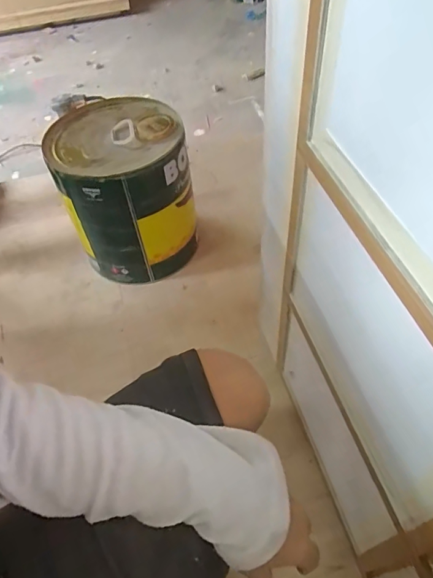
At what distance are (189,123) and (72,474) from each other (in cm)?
140.2

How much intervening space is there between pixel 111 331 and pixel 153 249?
0.199m

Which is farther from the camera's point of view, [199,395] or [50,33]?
[50,33]

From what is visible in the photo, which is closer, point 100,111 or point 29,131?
point 100,111

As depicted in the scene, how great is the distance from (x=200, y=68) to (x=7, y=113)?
2.598 feet

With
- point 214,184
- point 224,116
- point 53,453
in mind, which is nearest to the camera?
point 53,453

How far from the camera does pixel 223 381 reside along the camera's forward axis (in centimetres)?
39.4

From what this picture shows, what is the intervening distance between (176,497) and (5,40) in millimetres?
2405

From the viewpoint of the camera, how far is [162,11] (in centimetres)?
217.9

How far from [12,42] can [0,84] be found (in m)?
0.430

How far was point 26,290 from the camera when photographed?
939 mm

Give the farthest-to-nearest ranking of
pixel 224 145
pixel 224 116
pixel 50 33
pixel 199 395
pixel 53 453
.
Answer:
pixel 50 33
pixel 224 116
pixel 224 145
pixel 199 395
pixel 53 453

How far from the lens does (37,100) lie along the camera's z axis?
1552 millimetres

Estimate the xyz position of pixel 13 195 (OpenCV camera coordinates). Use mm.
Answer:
(-569, -262, 1153)

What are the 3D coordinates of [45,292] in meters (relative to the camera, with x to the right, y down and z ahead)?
(-0.385, 0.008, 0.928)

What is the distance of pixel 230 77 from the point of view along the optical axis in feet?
5.334

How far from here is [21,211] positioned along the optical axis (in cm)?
112.4

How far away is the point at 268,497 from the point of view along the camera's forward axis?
12.87 inches

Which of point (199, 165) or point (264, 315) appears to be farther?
point (199, 165)

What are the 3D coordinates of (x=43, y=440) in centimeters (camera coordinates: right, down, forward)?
(-13.0, 11.4, 31.0)

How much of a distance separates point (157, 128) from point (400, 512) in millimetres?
702

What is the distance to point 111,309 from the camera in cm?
90.2

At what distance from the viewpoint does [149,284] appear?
36.45 inches
